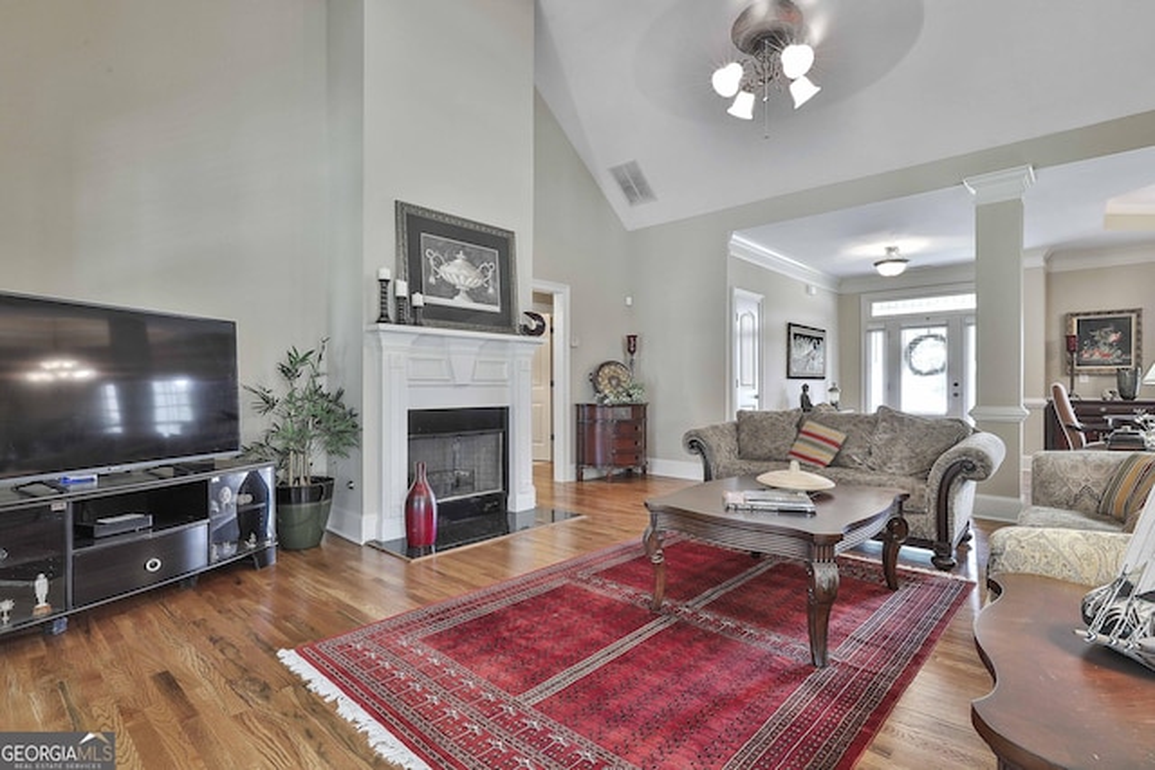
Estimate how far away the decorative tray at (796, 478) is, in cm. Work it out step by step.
Opposite edges: (758, 475), (836, 485)
Real size ~ 38.9 cm
Size in the image = sqrt((836 - 758)**2 + (485 - 475)**2) = 79 px
Focal length ~ 550 px
Depth = focal length * real size / size in the image = 550 * 38.9 / 79 = 270.8 cm
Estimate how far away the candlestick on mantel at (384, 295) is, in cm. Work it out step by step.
Opposite edges: (384, 267), (383, 323)
Real size ~ 36.8 cm
Size in the image = sqrt((384 - 383)**2 + (323 - 267)**2) = 56 px
Depth = focal length * real size / size in the image = 550 * 36.8 / 56 = 361.4 cm
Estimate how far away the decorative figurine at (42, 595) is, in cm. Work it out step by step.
Opposite edges: (41, 573), (42, 612)
Real size ~ 16.0 cm
Size in the image = sqrt((42 - 41)**2 + (612 - 573)**2) = 39 px
Depth = focal length * real size / size in the image = 550 * 16.0 / 39 = 225.6 cm
